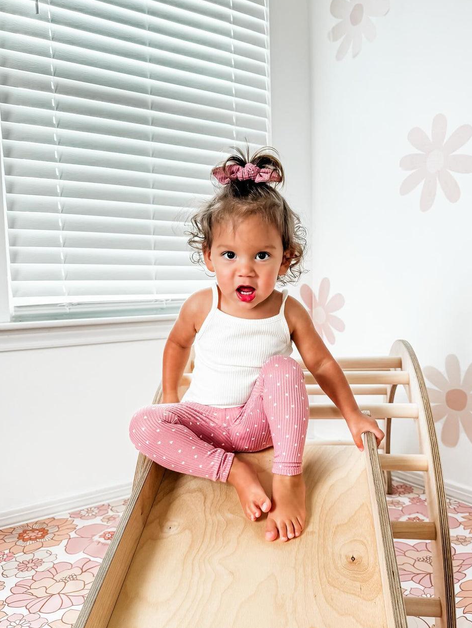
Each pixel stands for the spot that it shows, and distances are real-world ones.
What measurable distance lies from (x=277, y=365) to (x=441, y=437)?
39.5 inches

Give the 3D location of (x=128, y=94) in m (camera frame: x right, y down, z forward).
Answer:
(-0.37, -0.76, 1.80)

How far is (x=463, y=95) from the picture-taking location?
1.59 metres

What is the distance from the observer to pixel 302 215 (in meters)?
2.19

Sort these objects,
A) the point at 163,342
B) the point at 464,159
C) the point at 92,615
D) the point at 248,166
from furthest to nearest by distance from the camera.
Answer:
the point at 163,342 > the point at 464,159 > the point at 248,166 > the point at 92,615

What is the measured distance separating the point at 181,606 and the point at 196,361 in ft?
1.79

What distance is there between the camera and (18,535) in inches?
61.2

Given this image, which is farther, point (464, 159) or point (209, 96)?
point (209, 96)

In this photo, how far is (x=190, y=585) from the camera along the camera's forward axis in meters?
0.75

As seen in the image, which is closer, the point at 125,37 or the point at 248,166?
the point at 248,166

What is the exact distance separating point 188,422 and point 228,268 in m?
0.32

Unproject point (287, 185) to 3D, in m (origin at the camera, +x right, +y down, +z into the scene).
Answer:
(0.22, -0.55, 2.17)

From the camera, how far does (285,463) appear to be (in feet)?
2.94

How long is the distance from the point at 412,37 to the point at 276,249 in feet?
3.90

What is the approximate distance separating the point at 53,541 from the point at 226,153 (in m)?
1.52

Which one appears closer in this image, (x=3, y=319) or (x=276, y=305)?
(x=276, y=305)

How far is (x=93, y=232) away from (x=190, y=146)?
0.51 meters

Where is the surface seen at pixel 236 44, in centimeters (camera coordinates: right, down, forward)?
(0, -106, 204)

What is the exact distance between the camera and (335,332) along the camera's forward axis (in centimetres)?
215

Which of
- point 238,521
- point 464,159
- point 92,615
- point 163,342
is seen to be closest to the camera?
point 92,615

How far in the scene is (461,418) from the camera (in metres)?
1.65

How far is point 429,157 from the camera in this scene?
1702 millimetres

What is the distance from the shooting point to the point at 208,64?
197 cm
